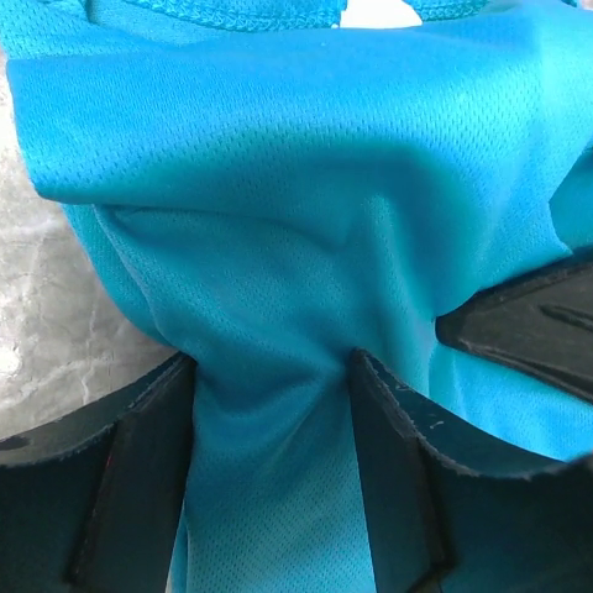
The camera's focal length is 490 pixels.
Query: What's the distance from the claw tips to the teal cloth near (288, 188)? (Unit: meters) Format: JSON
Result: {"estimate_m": 0.056}
